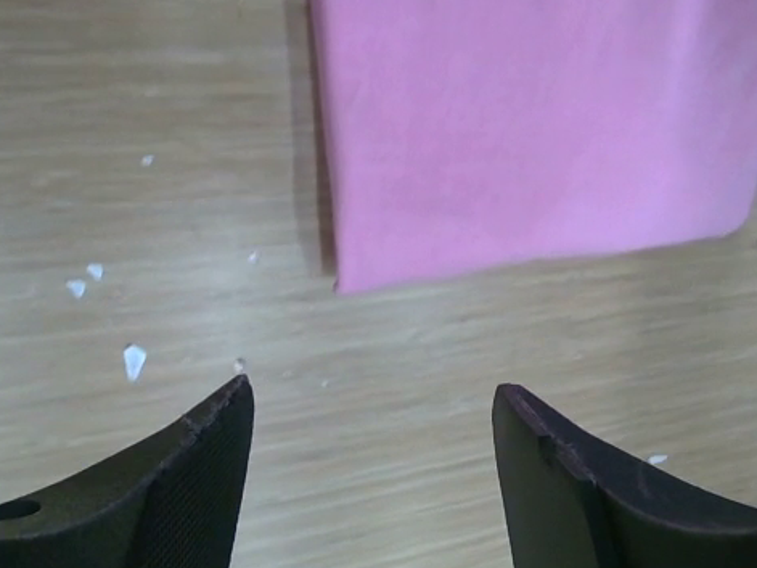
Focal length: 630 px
the pink cloth @ column 545, row 90 L/R of the gripper: Right
the pink cloth @ column 545, row 90 along-axis offset from the fingertips: 17.3cm
